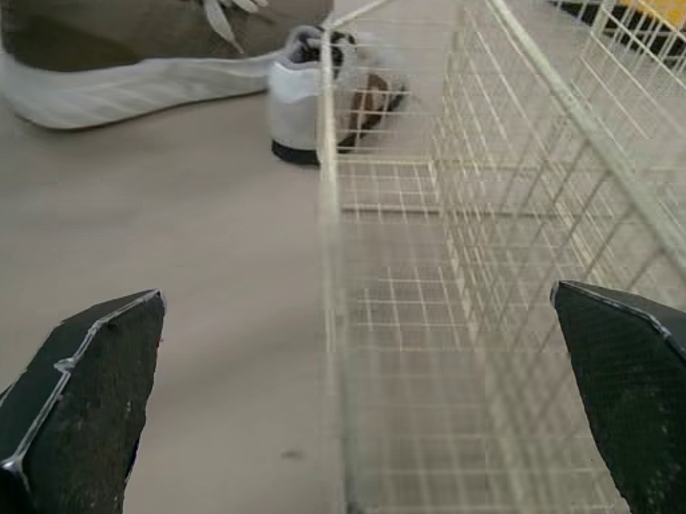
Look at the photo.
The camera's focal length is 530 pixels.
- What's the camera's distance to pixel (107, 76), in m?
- 0.362 m or so.
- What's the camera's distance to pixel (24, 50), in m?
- 0.333 m or so.
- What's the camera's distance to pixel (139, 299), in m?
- 0.087 m or so.
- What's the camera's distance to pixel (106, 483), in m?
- 0.071 m or so.
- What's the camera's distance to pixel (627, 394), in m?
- 0.079 m or so.
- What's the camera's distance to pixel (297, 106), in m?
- 0.317 m or so.
